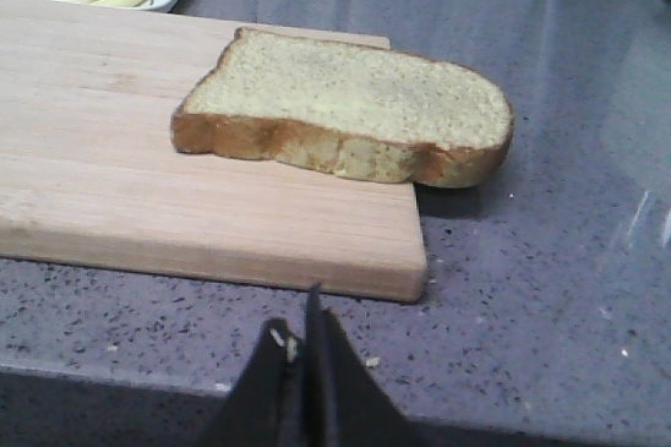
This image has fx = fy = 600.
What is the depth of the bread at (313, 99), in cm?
26.2
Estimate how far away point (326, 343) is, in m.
0.099
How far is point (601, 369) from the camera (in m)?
0.193
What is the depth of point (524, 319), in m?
0.209
